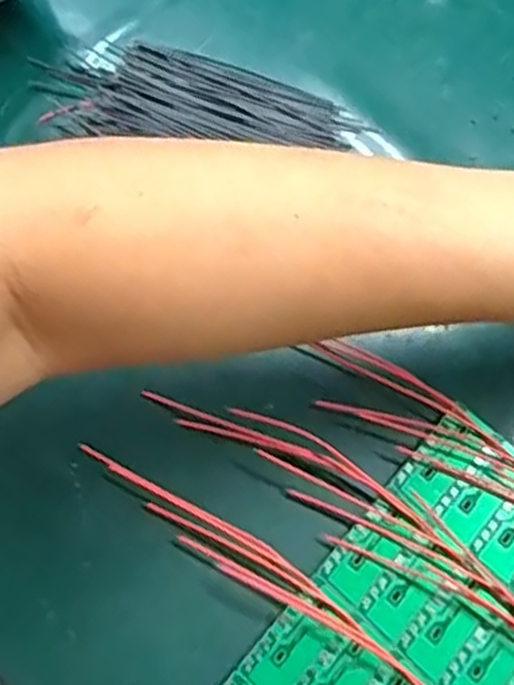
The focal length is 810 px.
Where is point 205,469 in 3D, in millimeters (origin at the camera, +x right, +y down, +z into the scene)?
(-23, 54, 366)

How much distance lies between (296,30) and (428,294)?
0.781ft

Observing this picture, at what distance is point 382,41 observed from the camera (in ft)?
1.414

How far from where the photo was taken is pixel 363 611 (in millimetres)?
342

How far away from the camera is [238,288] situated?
245mm

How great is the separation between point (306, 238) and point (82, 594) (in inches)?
7.55

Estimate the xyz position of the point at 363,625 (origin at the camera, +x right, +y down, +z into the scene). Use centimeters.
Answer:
(4.3, 11.1, 34.0)

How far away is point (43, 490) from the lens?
361 mm

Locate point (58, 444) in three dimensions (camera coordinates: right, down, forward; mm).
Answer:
(-88, 44, 365)

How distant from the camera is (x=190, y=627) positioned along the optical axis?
34.5 centimetres

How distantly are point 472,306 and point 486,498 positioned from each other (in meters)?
0.119

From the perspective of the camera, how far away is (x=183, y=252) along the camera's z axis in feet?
0.773

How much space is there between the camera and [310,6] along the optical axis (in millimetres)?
439

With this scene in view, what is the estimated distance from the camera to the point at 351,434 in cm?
36.5

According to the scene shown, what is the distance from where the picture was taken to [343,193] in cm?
25.3
